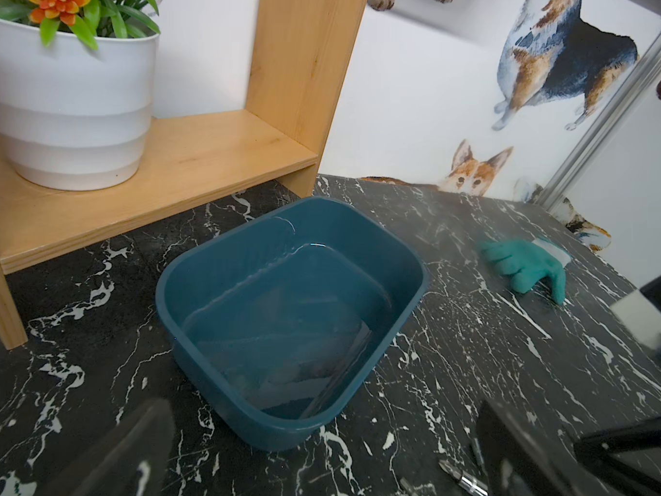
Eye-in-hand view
Q: If the white flowerpot were shoved to the right across the picture, would it head toward the edge or the middle?
A. the middle
B. the edge
A: A
Q: Would shifting the gripper to the right, as the camera sees it, shrink its sideways misalignment with the white flowerpot?
A. no
B. yes
A: A
